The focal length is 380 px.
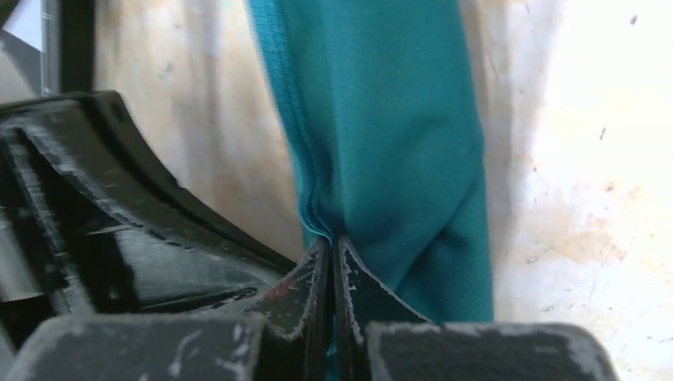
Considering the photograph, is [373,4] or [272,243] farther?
[272,243]

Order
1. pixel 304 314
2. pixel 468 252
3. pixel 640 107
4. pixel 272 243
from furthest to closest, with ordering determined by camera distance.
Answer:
pixel 272 243 > pixel 468 252 > pixel 640 107 > pixel 304 314

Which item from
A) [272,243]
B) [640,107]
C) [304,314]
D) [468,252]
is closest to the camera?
[304,314]

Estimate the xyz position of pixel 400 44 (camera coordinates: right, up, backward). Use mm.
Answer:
(19, 44, -115)

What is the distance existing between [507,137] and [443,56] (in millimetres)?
32

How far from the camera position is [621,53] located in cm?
9.7

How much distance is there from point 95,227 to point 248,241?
0.170ft

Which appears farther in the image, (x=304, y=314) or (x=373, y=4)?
(x=373, y=4)

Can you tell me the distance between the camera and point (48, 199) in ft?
0.348

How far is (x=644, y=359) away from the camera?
11.3cm

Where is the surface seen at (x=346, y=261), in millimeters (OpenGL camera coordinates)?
(3, -21, -112)

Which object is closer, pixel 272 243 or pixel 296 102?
pixel 296 102

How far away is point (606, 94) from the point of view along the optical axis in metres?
0.101

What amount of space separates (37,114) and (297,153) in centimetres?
7.6

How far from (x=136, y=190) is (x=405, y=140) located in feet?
0.288

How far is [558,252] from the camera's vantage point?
0.117 meters

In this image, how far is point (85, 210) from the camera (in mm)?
115

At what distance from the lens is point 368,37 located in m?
0.116

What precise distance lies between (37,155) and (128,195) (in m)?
0.025

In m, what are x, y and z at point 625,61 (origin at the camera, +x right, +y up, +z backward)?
(0.075, 0.034, -0.097)

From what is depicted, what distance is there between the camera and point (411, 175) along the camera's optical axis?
0.124 meters

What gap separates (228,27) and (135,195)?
0.256 feet

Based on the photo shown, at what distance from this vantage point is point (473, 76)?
4.57 inches
